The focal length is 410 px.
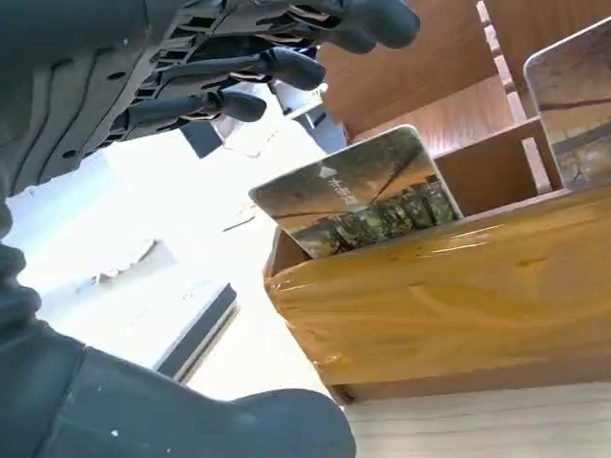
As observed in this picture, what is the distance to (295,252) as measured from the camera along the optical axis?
15.3cm

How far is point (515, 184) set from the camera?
137 mm

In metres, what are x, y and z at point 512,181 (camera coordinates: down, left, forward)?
(-0.016, -0.070, 0.137)

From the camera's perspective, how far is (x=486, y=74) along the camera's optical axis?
0.232 m

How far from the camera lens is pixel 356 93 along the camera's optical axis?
0.793 feet

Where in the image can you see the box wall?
(496, 277)

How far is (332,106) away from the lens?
0.243 metres

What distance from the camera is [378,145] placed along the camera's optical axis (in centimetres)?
10.6

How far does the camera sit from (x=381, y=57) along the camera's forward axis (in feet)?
0.767

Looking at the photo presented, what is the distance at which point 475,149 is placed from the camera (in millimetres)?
135

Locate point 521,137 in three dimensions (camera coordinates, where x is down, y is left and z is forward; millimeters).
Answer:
(-28, -67, 126)
